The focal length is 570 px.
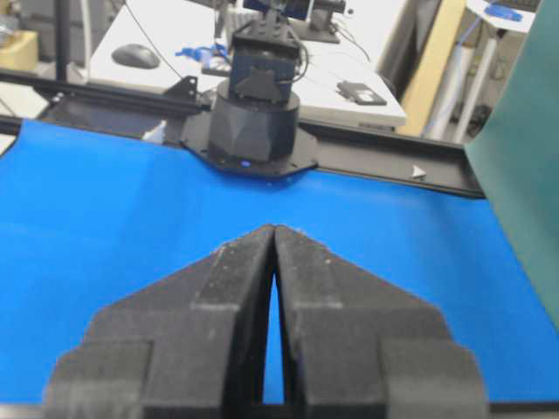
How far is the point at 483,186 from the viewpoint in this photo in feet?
2.83

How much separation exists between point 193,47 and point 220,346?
1249mm

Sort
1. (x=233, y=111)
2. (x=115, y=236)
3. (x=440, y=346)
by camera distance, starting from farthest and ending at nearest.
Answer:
(x=233, y=111)
(x=115, y=236)
(x=440, y=346)

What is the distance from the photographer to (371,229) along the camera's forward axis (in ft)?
2.35

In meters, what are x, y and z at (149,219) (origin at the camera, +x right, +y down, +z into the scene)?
(-0.144, 0.003, 0.649)

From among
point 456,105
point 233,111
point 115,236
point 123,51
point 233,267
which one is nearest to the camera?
point 233,267

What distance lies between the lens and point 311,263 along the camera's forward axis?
0.387 feet

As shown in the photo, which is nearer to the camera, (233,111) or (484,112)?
(233,111)

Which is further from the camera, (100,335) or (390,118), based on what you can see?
(390,118)

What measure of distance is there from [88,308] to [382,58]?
2277 millimetres

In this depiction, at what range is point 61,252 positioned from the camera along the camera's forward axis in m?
0.57

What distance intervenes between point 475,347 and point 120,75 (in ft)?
2.61

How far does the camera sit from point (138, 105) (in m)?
0.89

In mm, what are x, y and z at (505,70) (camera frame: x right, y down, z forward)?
(1272, -812, 3144)

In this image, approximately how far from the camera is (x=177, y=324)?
8.4 centimetres

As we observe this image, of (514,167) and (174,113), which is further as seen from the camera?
(174,113)

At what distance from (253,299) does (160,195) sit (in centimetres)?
61.2

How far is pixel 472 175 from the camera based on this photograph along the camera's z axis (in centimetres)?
90.6

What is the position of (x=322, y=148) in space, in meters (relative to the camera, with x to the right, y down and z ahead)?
(0.072, -0.104, 0.869)

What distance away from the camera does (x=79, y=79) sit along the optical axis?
92.0 centimetres

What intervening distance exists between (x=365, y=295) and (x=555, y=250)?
632 millimetres

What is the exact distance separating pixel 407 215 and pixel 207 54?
0.65m

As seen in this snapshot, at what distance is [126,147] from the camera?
76.9 centimetres
